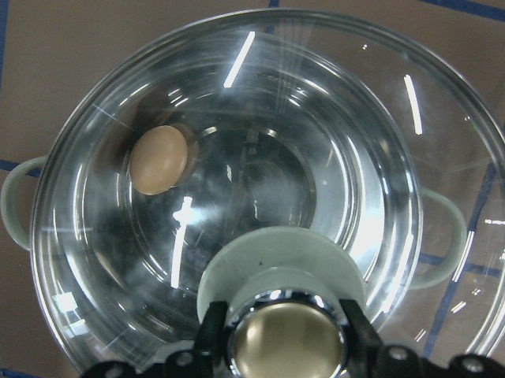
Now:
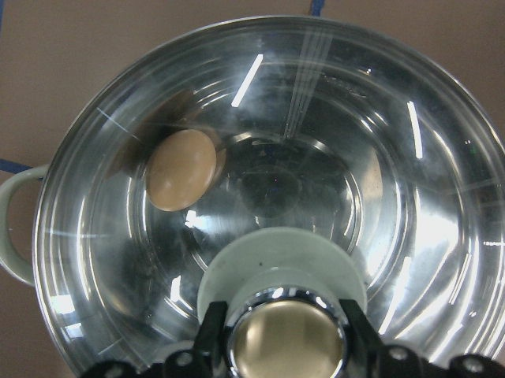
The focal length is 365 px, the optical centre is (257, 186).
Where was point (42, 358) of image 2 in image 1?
[47, 338]
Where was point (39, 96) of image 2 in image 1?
[39, 105]
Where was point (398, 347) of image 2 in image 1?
on the gripper
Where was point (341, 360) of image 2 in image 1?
moved
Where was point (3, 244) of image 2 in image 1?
[13, 221]
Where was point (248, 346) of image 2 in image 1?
moved
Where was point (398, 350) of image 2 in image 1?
on the gripper
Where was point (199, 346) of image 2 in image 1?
on the gripper
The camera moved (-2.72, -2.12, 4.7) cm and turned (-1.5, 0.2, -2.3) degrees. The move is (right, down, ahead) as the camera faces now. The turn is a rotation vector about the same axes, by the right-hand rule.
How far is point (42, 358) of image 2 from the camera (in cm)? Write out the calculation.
In image 1: (47, 338)
Lens distortion: small
With the camera's turn undone = (47, 338) rotated by (1.5, -0.2, 2.3) degrees = (42, 319)
Parallax in y = 319 - 358 = -39 px
Pixels from centre = 319 - 186 = 133 px
Depth = (focal length * move down - pixels from centre * move ahead) / parallax = (365 * (-2.12) - 133 * 4.7) / (-39) = (-773.8 - 625.1) / (-39) = -1398.9 / (-39) = 35.9 cm
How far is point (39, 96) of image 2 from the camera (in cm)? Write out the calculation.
In image 1: (39, 105)
Lens distortion: small
With the camera's turn undone = (39, 105) rotated by (1.5, -0.2, 2.3) degrees = (39, 86)
Parallax in y = 86 - 96 = -10 px
Pixels from centre = 86 - 186 = -100 px
Depth = (focal length * move down - pixels from centre * move ahead) / parallax = (365 * (-2.12) - (-100) * 4.7) / (-10) = (-773.8 - (-470)) / (-10) = -303.8 / (-10) = 30.4 cm
